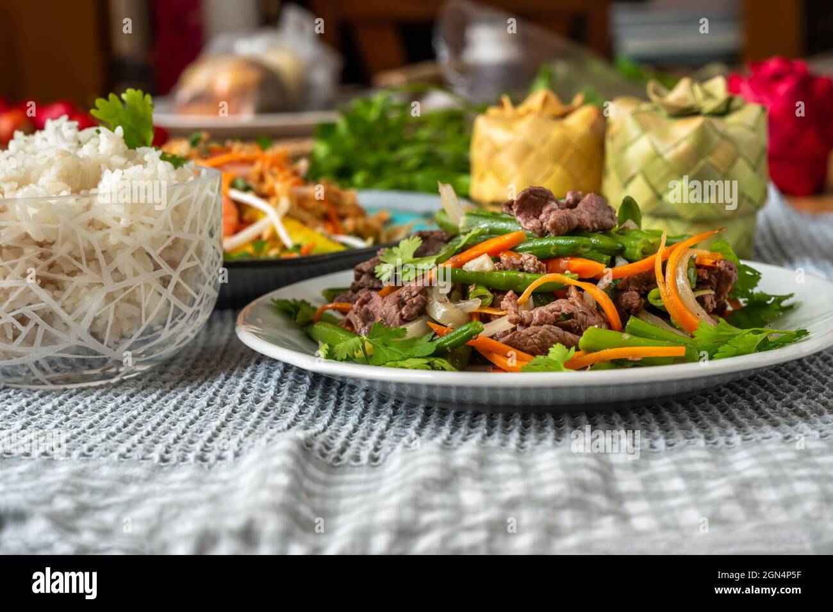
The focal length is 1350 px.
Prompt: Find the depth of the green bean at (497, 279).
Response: 53.0 cm

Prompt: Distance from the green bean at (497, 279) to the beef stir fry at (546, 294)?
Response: 2.1 cm

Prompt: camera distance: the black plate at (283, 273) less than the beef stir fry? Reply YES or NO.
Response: NO

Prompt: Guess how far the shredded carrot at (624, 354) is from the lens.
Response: 49.7 cm

